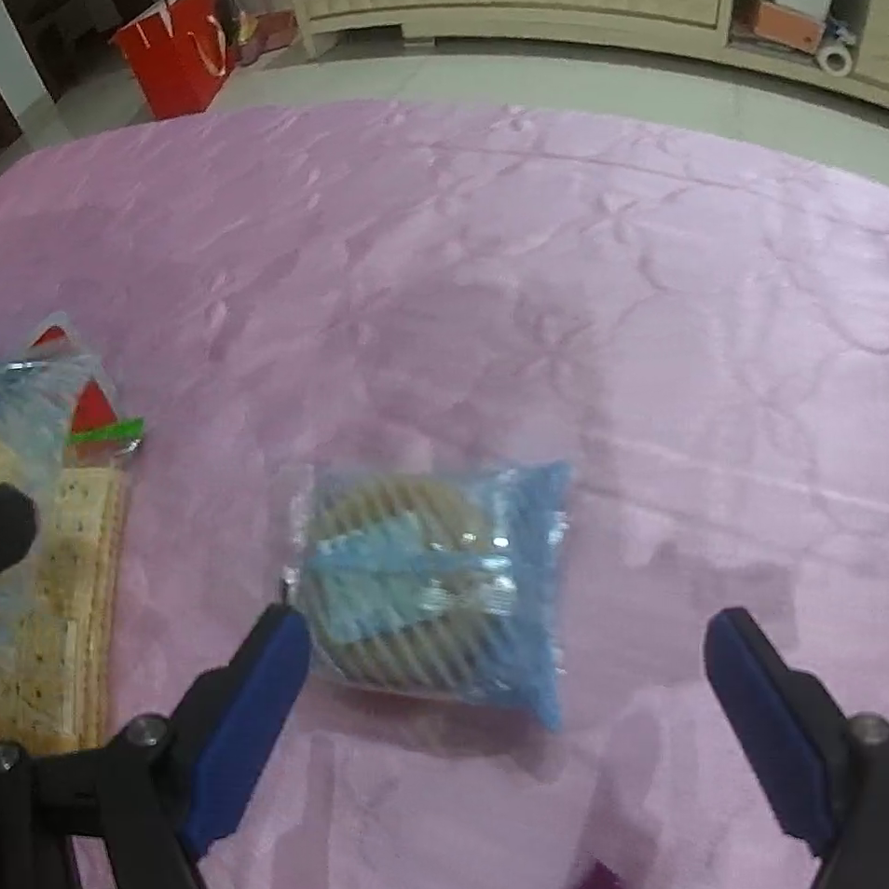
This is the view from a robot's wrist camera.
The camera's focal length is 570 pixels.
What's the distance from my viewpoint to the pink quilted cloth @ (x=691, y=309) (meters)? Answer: 0.205 meters
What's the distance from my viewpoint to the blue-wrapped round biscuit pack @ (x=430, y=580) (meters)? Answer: 0.141 meters
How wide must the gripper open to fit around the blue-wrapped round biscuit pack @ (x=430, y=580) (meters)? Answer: 0.074 meters
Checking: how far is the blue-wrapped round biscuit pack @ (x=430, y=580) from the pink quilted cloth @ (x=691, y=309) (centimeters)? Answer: 14.1 centimeters
